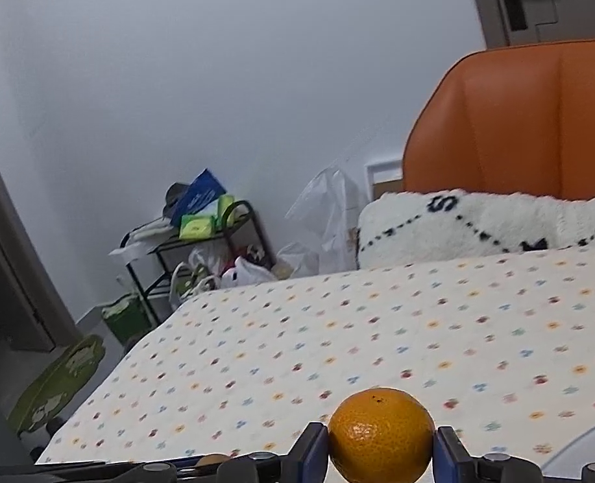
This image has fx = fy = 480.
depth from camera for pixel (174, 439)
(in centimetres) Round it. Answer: 33 centimetres.
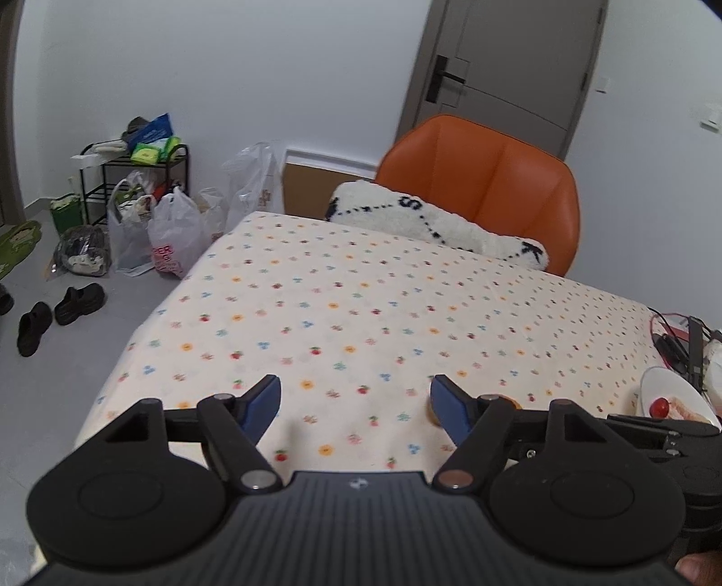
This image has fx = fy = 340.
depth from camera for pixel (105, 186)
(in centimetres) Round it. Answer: 145 centimetres.
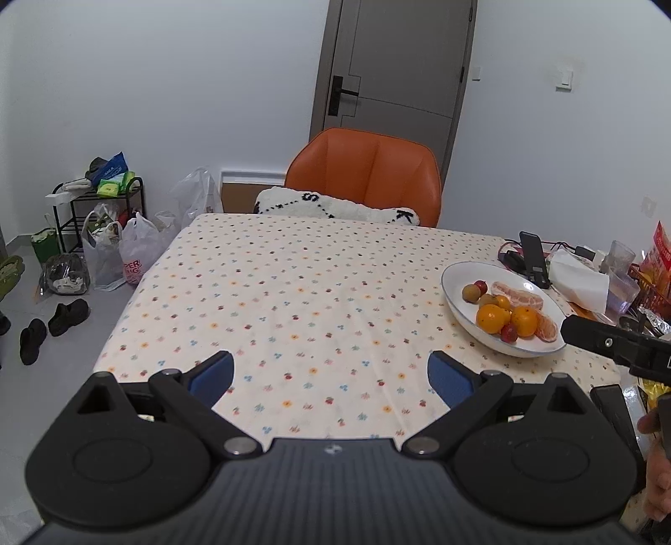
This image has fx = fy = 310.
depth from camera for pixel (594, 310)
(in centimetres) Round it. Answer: 43 centimetres.
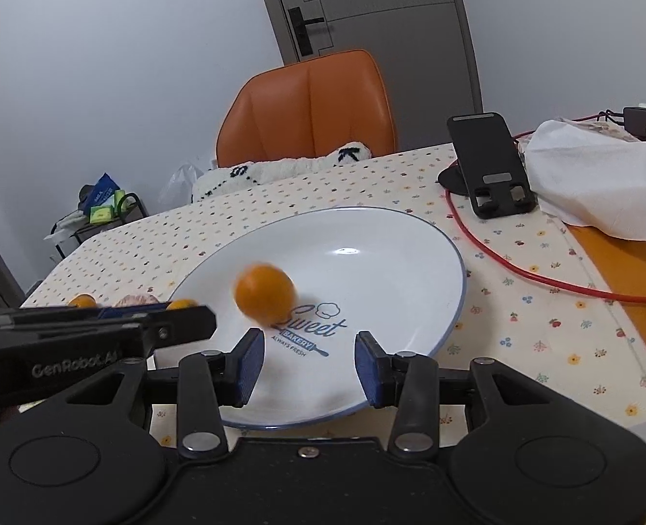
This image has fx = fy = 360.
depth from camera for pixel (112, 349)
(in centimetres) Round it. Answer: 11 centimetres.
